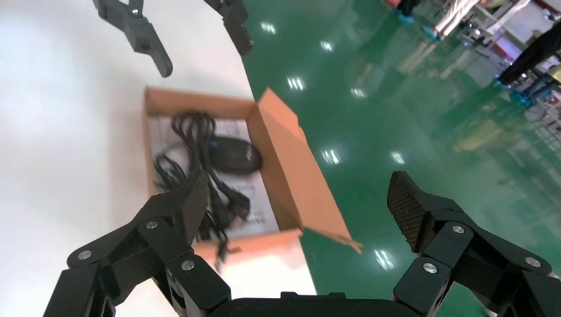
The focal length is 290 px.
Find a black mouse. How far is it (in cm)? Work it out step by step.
Position in the image: (233, 155)
Edges: (209, 152), (261, 160)
Span in the image = √((261 − 209)² + (160 − 152)²) = 53 px
Physical span ≈ 7.8 cm
Depth = focal length × physical span / span in the image = 290 × 7.8 / 53 = 42.7 cm
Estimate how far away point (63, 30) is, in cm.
45.6
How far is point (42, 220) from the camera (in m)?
0.301
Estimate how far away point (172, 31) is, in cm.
55.5
